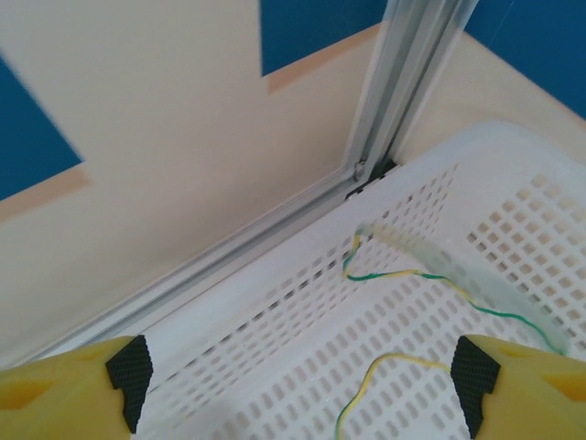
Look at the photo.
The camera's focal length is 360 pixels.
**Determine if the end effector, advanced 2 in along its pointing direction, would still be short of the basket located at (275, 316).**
yes

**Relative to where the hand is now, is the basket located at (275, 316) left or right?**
left

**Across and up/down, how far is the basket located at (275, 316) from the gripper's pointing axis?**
left by 0.5 in and down by 2.9 in

